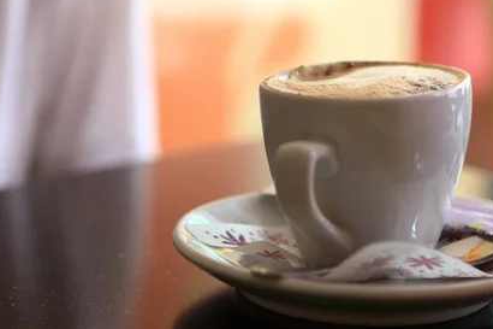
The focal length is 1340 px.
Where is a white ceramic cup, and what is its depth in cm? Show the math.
Location: (366, 165)
Edges: (277, 184), (467, 141)
Size in the image = √((467 − 277)² + (184 − 141)²) = 195 px
Actual size ≈ 7.5 cm
Depth = focal length × actual size / size in the image = 1340 × 7.5 / 195 = 51.5 cm
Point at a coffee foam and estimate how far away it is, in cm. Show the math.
Location: (363, 80)
Edges: (265, 82), (459, 77)
Size in the image = √((459 − 265)² + (82 − 77)²) = 194 px
Actual size ≈ 7.8 cm
Depth = focal length × actual size / size in the image = 1340 × 7.8 / 194 = 53.9 cm
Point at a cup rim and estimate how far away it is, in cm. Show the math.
Location: (373, 99)
Edges: (260, 84), (469, 80)
Size in the image = √((469 − 260)² + (84 − 80)²) = 209 px
Actual size ≈ 8.4 cm
Depth = focal length × actual size / size in the image = 1340 × 8.4 / 209 = 53.9 cm
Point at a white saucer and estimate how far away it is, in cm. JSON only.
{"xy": [349, 295], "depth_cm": 48.9}
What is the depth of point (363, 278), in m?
0.51
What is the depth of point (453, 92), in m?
0.52
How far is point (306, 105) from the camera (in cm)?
51.1
